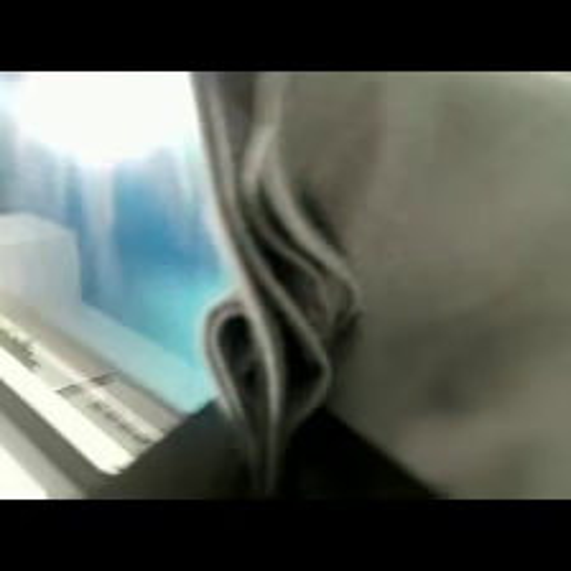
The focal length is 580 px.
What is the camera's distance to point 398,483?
12.7 cm

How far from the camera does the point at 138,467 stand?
128 millimetres

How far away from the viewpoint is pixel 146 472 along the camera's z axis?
0.420ft
